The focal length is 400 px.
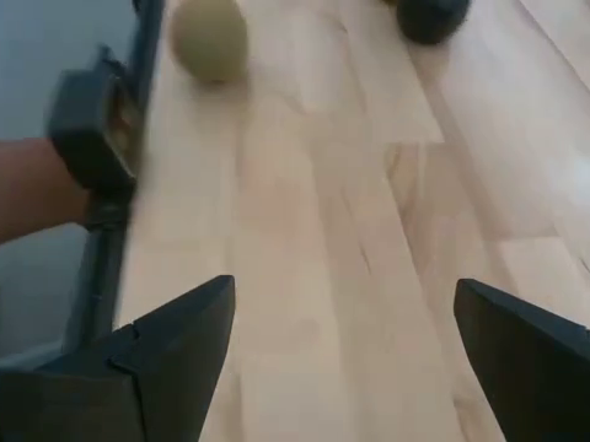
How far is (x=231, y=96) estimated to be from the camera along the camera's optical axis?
0.928 ft

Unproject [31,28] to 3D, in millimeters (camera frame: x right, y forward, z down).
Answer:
(-1078, 1689, -789)

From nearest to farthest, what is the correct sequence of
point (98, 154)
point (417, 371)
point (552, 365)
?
point (552, 365), point (417, 371), point (98, 154)

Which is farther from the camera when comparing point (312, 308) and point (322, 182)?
point (322, 182)

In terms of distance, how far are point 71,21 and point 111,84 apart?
6.248 feet

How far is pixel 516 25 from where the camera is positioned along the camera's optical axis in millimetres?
353

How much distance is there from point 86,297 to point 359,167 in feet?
0.541

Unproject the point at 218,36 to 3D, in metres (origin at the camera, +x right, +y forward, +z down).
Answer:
(-0.049, 0.262, -0.120)

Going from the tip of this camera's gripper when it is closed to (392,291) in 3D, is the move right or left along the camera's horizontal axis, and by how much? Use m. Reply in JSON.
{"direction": "right", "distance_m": 0.034}

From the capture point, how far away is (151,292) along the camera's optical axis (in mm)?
198

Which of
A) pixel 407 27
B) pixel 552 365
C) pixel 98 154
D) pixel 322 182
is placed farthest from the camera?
pixel 407 27

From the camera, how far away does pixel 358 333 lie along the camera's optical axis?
188mm

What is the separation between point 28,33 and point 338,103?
189.6 centimetres

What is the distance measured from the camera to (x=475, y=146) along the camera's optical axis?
262 mm

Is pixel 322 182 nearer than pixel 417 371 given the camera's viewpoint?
No

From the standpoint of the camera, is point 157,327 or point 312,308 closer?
point 157,327

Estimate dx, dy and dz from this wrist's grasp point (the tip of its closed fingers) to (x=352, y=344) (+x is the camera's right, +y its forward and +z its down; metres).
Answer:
(0.011, 0.077, 0.039)

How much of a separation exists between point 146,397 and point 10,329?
1192mm

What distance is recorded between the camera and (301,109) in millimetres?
277

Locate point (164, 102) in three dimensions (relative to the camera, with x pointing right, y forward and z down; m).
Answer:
(-0.089, 0.277, -0.081)

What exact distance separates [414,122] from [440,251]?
0.104m

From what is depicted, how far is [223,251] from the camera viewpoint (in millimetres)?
213

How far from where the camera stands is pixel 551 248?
21.8 cm

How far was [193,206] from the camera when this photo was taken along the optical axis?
0.228m

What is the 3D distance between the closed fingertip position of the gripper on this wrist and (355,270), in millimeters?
101

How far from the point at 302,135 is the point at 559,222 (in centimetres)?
16.6

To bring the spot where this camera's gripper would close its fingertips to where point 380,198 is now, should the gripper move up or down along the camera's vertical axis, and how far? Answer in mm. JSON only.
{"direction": "up", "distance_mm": 33}
